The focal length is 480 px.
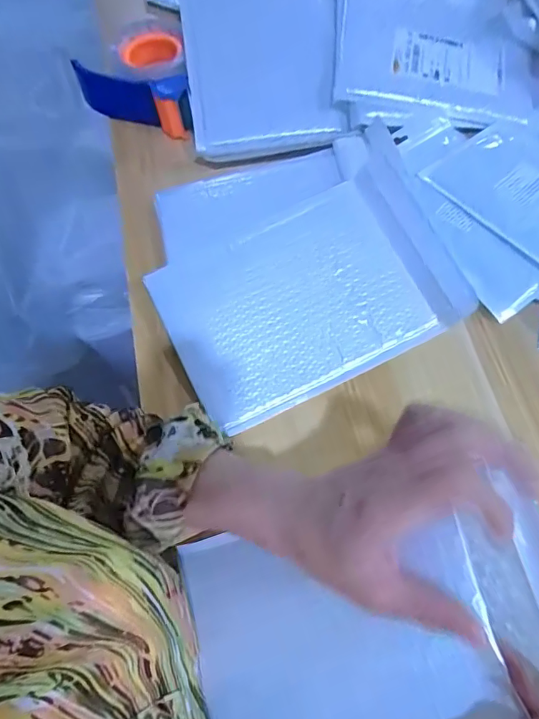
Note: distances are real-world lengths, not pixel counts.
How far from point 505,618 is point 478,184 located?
405mm

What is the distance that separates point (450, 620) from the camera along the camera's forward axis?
22.1cm

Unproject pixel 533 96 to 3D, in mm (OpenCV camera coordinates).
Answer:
(302, -300, 547)

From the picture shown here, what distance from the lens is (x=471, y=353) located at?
0.424 meters

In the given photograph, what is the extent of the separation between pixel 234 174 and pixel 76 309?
502mm

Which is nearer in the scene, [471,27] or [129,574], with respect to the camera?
[129,574]

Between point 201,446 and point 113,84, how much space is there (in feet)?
1.462

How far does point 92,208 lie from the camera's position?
91.8 cm

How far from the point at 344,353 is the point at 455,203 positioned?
200mm

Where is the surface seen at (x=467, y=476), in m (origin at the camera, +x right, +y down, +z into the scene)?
(0.091, 0.054, 0.212)

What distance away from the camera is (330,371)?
43.1 centimetres

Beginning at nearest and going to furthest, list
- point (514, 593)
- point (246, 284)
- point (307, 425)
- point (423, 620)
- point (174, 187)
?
1. point (423, 620)
2. point (514, 593)
3. point (307, 425)
4. point (246, 284)
5. point (174, 187)

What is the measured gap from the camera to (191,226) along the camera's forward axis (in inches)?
19.28

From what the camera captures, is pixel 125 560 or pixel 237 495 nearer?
pixel 125 560

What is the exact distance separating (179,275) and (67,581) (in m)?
0.309

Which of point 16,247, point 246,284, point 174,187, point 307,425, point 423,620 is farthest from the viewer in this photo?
point 16,247

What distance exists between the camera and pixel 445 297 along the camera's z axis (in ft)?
1.436

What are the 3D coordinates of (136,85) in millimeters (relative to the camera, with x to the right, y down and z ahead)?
(-143, -296, 548)

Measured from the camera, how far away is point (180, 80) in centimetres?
54.8

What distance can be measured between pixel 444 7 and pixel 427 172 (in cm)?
23.5

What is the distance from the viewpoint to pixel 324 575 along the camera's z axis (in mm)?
253

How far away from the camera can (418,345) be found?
43.0 centimetres

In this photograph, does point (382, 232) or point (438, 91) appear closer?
point (382, 232)
